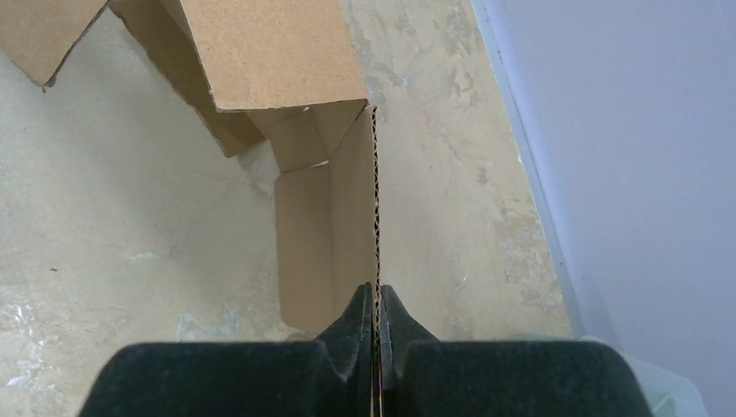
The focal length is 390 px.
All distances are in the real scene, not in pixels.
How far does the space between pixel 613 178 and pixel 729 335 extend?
0.674 feet

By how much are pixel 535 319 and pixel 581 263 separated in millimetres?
109

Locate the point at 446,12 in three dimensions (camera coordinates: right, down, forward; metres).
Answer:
(0.105, -0.262, 0.521)

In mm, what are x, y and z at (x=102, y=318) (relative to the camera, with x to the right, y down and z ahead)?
(-242, 101, 364)

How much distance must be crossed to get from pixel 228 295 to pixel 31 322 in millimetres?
161

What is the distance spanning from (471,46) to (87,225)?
19.32 inches

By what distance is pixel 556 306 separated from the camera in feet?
1.778

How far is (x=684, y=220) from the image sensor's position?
41.0 cm

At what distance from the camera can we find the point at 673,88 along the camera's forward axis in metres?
0.384

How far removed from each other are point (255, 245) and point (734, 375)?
53.6 centimetres

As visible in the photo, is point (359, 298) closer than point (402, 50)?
Yes

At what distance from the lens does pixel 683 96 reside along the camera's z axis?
37.7 centimetres

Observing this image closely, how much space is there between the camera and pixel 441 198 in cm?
49.4

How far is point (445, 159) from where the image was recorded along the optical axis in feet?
1.640

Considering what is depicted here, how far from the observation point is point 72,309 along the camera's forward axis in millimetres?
356

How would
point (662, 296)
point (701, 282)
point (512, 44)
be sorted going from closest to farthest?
point (701, 282)
point (662, 296)
point (512, 44)

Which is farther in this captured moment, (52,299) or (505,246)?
(505,246)

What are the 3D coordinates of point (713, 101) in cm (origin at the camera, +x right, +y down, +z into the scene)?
(32.8, -10.2, 35.8)

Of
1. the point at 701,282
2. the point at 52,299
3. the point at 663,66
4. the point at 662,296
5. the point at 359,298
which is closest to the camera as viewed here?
the point at 359,298

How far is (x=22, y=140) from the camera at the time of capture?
0.356 metres

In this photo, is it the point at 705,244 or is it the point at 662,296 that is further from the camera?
the point at 662,296

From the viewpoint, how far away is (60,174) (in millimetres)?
362

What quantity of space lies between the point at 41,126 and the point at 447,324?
1.519 ft
